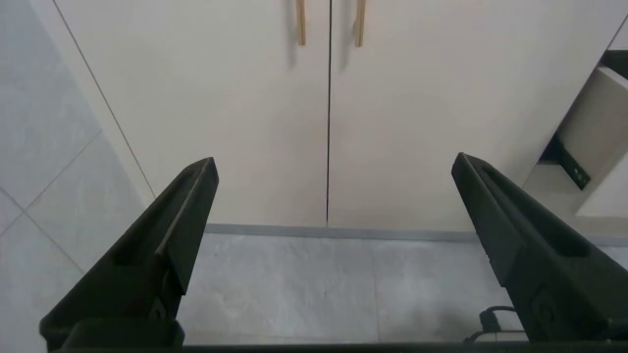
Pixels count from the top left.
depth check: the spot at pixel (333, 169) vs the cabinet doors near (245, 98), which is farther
The spot at pixel (333, 169) is the more distant one.
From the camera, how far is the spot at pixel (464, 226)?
I'd say 72.2 centimeters.
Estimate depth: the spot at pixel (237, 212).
I'd estimate 73.2 centimeters.
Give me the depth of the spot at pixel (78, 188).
Looks like 54.4 centimeters.
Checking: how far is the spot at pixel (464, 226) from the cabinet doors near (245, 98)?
approx 55.6 centimeters
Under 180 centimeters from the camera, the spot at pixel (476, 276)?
Yes.
